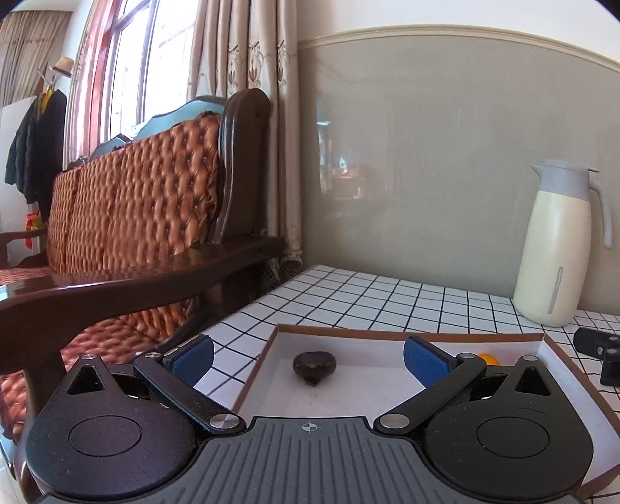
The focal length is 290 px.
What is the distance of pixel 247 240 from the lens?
0.566m

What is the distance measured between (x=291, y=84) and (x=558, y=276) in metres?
0.651

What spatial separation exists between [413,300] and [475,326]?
12.4cm

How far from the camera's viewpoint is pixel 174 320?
1.884 ft

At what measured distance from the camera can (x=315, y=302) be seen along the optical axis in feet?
1.544

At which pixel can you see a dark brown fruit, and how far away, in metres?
(314, 367), 0.264 metres

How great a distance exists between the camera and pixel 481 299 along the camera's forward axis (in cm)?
47.1

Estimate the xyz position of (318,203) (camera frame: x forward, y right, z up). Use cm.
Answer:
(66.4, 2.1, 14.9)

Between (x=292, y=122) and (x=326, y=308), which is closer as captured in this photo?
(x=326, y=308)

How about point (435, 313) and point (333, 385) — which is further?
point (435, 313)

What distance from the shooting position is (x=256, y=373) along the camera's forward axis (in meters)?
0.237

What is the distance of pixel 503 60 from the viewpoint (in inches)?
14.69

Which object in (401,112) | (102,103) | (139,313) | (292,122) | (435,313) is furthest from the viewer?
(102,103)

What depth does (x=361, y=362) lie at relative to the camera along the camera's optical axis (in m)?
0.299

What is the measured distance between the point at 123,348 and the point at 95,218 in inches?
21.48

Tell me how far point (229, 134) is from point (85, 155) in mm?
1431

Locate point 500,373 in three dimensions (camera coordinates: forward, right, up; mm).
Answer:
(78, 65, -36)

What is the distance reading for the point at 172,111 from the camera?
66.8 centimetres
